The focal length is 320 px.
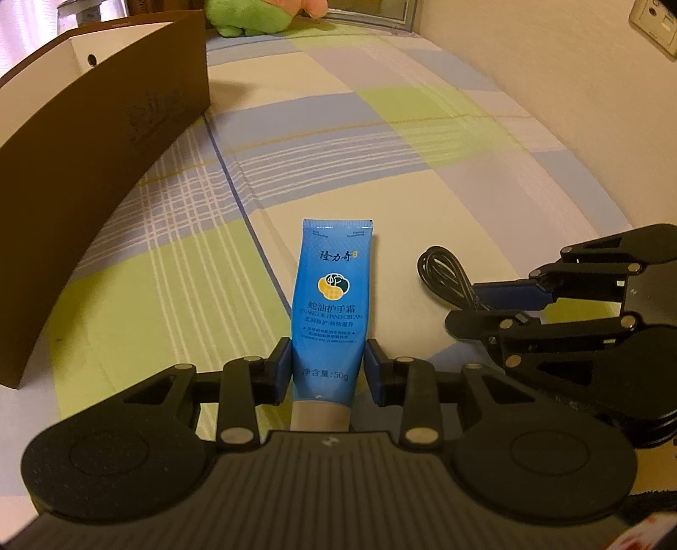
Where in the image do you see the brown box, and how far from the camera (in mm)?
(97, 169), 177 mm

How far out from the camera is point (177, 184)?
23.5 cm

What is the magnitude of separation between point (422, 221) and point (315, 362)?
147 mm

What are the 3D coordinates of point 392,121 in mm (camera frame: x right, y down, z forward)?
(67, -158, 306)

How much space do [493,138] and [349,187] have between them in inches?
8.59

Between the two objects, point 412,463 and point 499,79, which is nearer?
point 412,463

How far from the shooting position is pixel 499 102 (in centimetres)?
38.4

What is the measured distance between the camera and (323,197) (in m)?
0.240

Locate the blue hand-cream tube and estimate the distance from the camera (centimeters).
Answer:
[332,305], 16.3 centimeters

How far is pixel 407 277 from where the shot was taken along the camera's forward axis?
0.690ft

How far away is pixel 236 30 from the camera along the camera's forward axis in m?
0.399

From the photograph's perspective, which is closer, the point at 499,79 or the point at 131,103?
the point at 131,103

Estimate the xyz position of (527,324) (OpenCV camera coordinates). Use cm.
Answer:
(9.2, 2.6, 12.5)

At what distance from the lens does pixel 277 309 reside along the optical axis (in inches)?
7.49

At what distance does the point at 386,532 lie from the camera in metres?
0.036

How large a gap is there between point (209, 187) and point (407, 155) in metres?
0.180

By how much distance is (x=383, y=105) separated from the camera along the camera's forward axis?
0.321m

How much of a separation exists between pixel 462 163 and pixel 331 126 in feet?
0.446

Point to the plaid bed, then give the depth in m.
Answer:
(423, 178), 0.264 m
